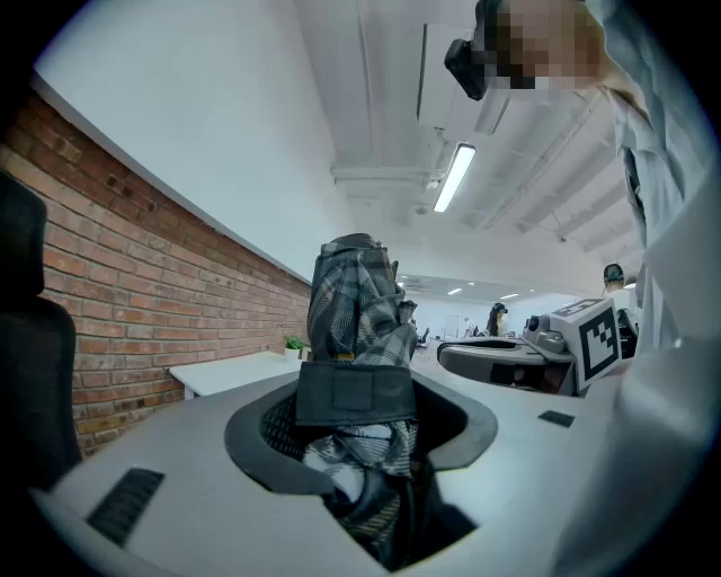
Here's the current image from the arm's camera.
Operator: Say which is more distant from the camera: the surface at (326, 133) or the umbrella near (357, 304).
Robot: surface at (326, 133)
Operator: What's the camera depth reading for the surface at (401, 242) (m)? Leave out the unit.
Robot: 3.50
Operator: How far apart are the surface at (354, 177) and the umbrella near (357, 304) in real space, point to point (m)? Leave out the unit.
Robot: 2.43
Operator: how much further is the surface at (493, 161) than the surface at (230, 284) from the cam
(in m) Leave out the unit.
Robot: 0.92
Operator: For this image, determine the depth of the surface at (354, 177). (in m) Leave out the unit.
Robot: 2.03
